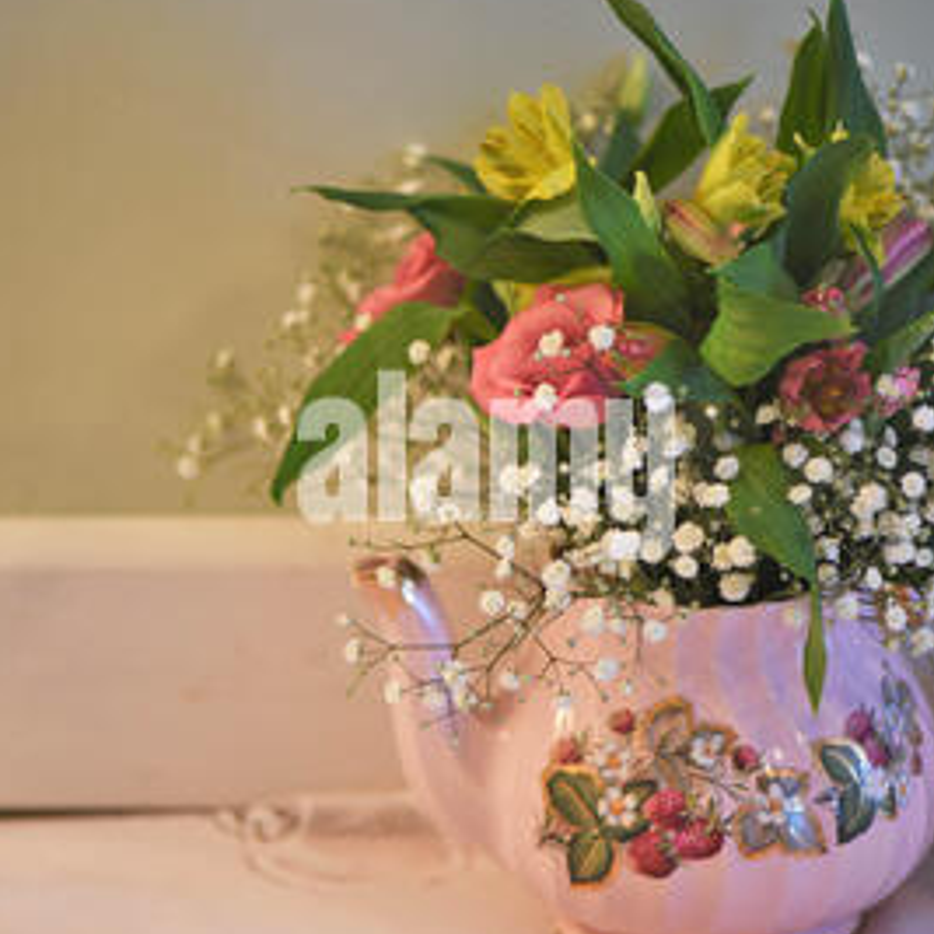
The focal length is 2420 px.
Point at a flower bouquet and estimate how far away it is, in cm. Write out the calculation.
Location: (711, 470)
Edge pixels: (480, 837), (932, 92)
Size in pixels = sqrt((932 - 480)^2 + (837 - 92)^2) = 871 px
Real size ≈ 27.8 cm
Distance = focal length * real size / size in pixels = 2420 * 27.8 / 871 = 77.2 cm
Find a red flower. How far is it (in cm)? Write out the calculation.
Location: (561, 358)
Edge pixels: (477, 400), (648, 334)
Size in pixels = sqrt((648 - 477)^2 + (400 - 334)^2) = 183 px
Real size ≈ 5.6 cm
Distance = focal length * real size / size in pixels = 2420 * 5.6 / 183 = 74.1 cm
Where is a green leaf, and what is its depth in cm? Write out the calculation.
Location: (477, 236)
Edge pixels: (313, 187), (599, 264)
Size in pixels = sqrt((599 - 313)^2 + (264 - 187)^2) = 296 px
Real size ≈ 9.6 cm
Distance = focal length * real size / size in pixels = 2420 * 9.6 / 296 = 78.5 cm
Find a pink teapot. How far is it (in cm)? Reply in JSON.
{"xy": [694, 785], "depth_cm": 76.8}
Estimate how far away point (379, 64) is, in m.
0.900
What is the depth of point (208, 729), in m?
0.944
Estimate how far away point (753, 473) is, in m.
0.738
